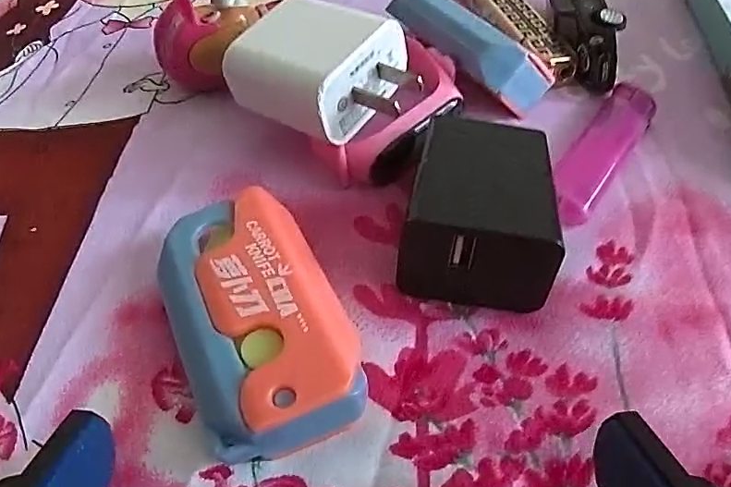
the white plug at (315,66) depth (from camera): 0.155 metres.
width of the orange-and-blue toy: 0.041 metres.
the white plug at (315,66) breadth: 0.053 metres.
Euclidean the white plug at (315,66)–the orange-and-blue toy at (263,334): 0.076 metres.
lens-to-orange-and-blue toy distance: 0.130 metres.
